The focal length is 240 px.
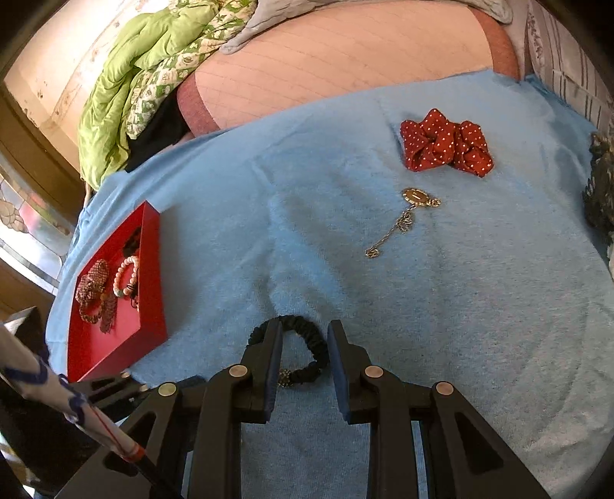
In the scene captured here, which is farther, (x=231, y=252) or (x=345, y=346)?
(x=231, y=252)

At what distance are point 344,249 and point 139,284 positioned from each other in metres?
0.207

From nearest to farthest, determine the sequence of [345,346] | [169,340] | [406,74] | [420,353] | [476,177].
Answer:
[345,346] < [420,353] < [476,177] < [169,340] < [406,74]

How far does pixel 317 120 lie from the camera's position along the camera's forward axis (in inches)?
11.89

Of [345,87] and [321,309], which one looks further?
[345,87]

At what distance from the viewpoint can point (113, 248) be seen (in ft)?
1.061

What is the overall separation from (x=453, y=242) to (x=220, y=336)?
197 mm

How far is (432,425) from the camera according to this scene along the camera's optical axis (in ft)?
0.186

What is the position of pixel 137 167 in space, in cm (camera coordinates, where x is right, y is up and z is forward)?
(-47.1, 27.6, 50.4)

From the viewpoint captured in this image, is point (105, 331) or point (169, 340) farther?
point (105, 331)

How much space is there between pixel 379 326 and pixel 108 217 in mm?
617

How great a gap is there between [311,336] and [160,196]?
0.395m

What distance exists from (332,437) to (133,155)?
0.786m

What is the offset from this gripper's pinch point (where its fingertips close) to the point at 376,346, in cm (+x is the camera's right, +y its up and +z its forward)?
(4.5, -1.5, 0.7)

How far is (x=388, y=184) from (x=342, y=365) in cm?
16.9

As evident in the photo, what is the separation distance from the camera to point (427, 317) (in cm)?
13.2

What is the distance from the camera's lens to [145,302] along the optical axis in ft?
0.651

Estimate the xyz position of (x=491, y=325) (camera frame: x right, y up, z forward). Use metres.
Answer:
(0.120, -0.039, 0.110)

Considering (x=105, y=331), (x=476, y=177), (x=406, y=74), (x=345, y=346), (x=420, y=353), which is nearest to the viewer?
(x=345, y=346)

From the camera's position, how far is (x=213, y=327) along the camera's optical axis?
187 mm

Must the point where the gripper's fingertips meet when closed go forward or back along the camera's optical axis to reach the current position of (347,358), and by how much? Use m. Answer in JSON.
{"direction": "back", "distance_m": 0.039}

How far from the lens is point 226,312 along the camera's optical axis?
19.0cm

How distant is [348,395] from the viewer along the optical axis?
7.2 centimetres

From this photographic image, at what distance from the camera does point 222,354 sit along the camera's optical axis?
0.171 metres

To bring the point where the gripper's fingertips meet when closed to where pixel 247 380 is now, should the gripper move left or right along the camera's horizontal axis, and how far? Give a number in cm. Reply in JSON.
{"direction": "left", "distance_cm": 2.0}

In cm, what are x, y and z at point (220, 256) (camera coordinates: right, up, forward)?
(-8.2, 0.7, 22.5)

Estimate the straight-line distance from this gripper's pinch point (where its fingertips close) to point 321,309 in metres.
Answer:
0.035
